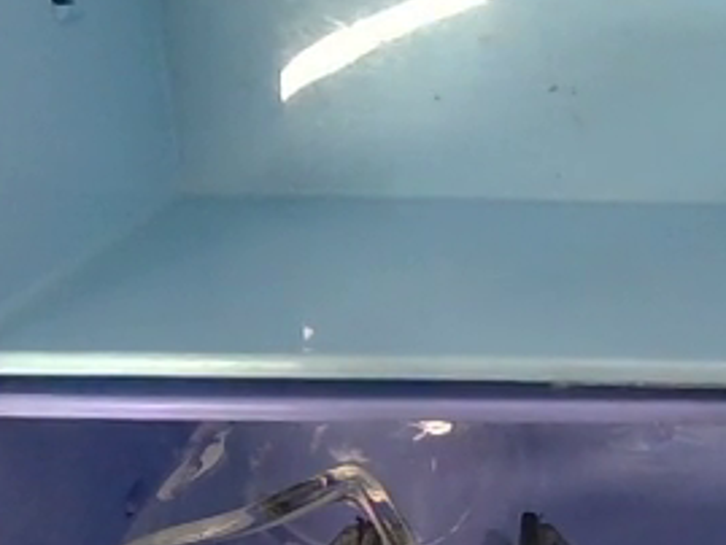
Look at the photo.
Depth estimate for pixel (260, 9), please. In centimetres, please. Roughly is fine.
Roughly 16 centimetres.
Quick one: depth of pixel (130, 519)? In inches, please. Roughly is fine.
Roughly 6 inches.
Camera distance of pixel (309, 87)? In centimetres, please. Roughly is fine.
Roughly 16 centimetres.
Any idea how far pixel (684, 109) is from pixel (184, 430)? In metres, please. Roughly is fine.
Roughly 0.09 metres.
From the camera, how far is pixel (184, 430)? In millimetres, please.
Roughly 169 millimetres.
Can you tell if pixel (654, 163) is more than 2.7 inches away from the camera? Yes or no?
Yes.
